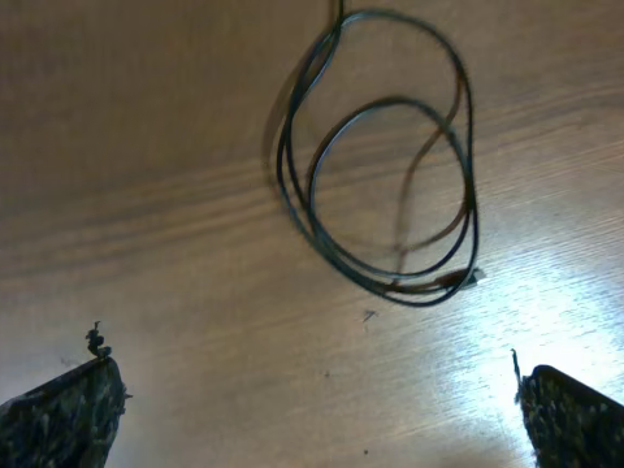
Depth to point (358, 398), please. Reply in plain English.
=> Somewhere near 28.8 cm.
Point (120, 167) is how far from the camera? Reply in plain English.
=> Estimated at 25.7 cm.
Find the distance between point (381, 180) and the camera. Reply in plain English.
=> The camera is 26.8 cm from point (381, 180).
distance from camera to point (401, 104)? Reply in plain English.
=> Looks like 26.3 cm.
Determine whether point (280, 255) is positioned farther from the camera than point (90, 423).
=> yes
